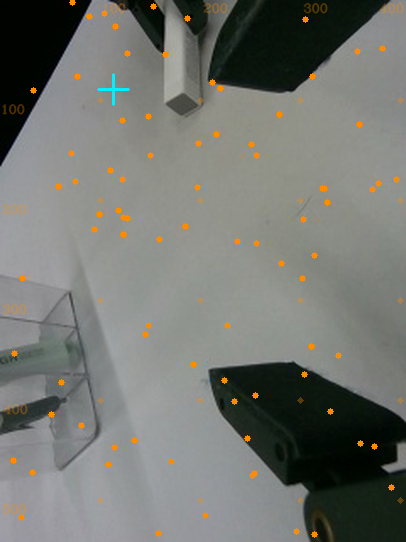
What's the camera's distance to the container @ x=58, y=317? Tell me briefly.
Looks like 284 millimetres.
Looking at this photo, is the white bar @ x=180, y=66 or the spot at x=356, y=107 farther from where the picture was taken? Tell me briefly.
Probably the white bar @ x=180, y=66.
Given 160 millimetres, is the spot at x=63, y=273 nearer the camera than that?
No
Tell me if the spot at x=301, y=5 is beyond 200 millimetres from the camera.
No
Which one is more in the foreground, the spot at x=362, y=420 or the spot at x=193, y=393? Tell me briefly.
Should be the spot at x=362, y=420.
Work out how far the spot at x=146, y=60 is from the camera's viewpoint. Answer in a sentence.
It's 320 millimetres away.
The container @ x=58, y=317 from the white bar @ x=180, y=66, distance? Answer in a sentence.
That's roughly 202 millimetres.
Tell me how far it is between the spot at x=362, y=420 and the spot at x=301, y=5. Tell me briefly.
Best guess: 81 millimetres.
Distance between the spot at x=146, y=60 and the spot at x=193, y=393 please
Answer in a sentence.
They're about 285 millimetres apart.
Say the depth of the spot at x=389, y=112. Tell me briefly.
About 156 millimetres from the camera.
